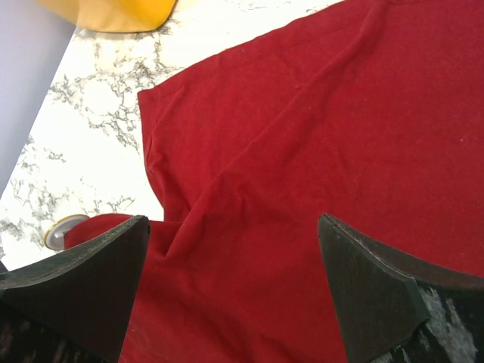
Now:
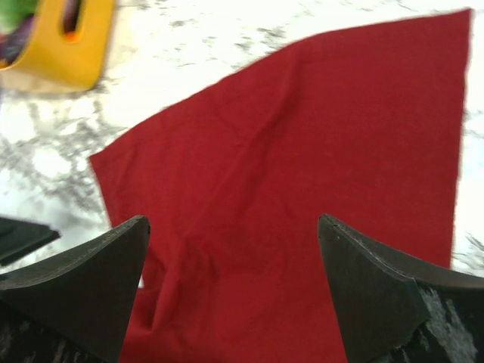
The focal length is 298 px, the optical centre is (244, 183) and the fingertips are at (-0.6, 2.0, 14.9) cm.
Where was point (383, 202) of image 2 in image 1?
[467, 160]
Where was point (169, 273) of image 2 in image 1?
[194, 211]
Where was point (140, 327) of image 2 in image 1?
[155, 251]
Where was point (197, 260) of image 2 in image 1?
[228, 200]
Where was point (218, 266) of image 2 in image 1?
[250, 210]
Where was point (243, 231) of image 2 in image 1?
[286, 176]
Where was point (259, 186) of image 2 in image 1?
[313, 131]
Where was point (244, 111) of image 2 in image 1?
[311, 54]
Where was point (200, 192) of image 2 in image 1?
[245, 133]
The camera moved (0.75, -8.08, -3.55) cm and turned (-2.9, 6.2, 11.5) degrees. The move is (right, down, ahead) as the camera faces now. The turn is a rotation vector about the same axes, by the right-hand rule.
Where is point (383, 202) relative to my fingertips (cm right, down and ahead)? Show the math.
In image 1: (467, 160)
Lens distortion: small
Without the rotation = (467, 160) rotated by (2.9, -6.2, -11.5) degrees = (412, 109)
Shift in y = 109 - 202 = -93 px
Pixels from centre = 109 - 183 = -74 px
Depth = (focal length * move down - pixels from centre * move ahead) / shift = (298 * (-8.08) - (-74) * (-3.55)) / (-93) = (-2407.84 - 262.7) / (-93) = -2670.54 / (-93) = 28.7 cm
Right of the camera ≈ 13.6 cm
Down from the camera ≈ 1.8 cm
Offset = (right, down, depth) - fingertips = (13.6, 1.8, 28.7) - (-0.6, 2.0, 14.9) = (14.2, -0.2, 13.8) cm
Would closing now pinch that exact spot? no
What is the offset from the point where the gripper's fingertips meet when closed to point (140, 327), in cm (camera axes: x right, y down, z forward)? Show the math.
In image 1: (155, 251)
Lens distortion: small
Without the rotation = (155, 251) rotated by (2.9, -6.2, -11.5) degrees = (135, 258)
Shift in y = 258 - 327 = -69 px
Pixels from centre = 258 - 183 = 75 px
Depth = (focal length * move down - pixels from centre * move ahead) / shift = (298 * (-8.08) - 75 * (-3.55)) / (-69) = (-2407.84 - (-266.25)) / (-69) = -2141.59 / (-69) = 31.0 cm
Right of the camera ≈ -10.9 cm
Down from the camera ≈ 15.2 cm
Offset = (right, down, depth) - fingertips = (-10.9, 15.2, 31.0) - (-0.6, 2.0, 14.9) = (-10.3, 13.2, 16.1) cm
Would closing now pinch that exact spot? no
